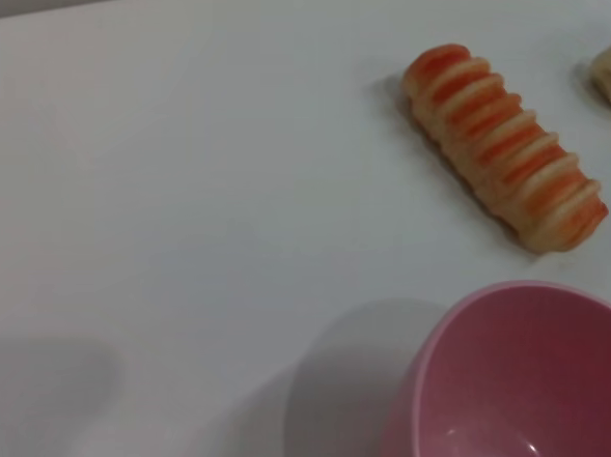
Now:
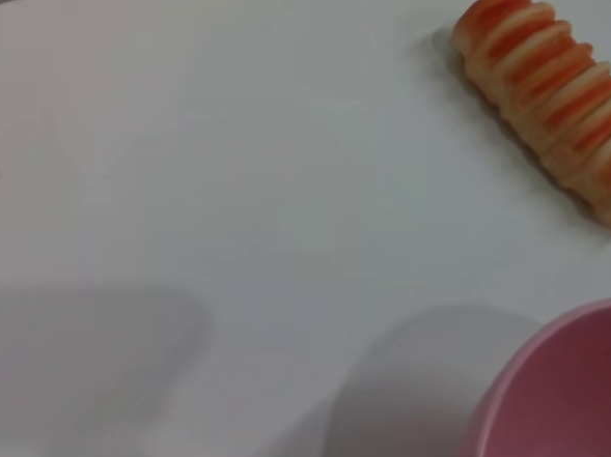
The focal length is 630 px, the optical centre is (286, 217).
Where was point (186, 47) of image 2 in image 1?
[167, 72]
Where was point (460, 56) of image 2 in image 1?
[408, 99]
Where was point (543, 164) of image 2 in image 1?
[476, 194]
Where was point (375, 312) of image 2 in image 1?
[329, 311]
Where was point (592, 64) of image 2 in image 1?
[520, 112]
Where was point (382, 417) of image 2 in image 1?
[333, 401]
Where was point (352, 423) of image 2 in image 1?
[306, 405]
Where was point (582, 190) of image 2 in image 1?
[509, 218]
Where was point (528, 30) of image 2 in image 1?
[466, 79]
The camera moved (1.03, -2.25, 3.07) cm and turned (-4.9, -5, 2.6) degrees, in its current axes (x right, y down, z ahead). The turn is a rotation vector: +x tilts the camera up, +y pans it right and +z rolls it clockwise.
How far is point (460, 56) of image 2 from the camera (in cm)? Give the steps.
Match in image 1: (408, 99)
Lens distortion: small
With the camera's turn undone = (408, 99) rotated by (4.9, 5, -2.6) degrees = (462, 32)
Shift in y = 32 − 56 = -24 px
Pixels from centre = 32 − 217 = -185 px
Depth = (focal length × move down − pixels from centre × move ahead) ÷ shift = (630 × (-2.25) − (-185) × 3.07) ÷ (-24) = (-1417.5 − (-567.95)) ÷ (-24) = -849.55 ÷ (-24) = 35.4 cm
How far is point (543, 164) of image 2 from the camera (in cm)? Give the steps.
Match in image 1: (476, 194)
Lens distortion: small
With the camera's turn undone = (476, 194) rotated by (4.9, 5, -2.6) degrees = (537, 128)
Shift in y = 128 − 164 = -36 px
Pixels from centre = 128 − 217 = -89 px
Depth = (focal length × move down − pixels from centre × move ahead) ÷ shift = (630 × (-2.25) − (-89) × 3.07) ÷ (-36) = (-1417.5 − (-273.23)) ÷ (-36) = -1144.27 ÷ (-36) = 31.8 cm
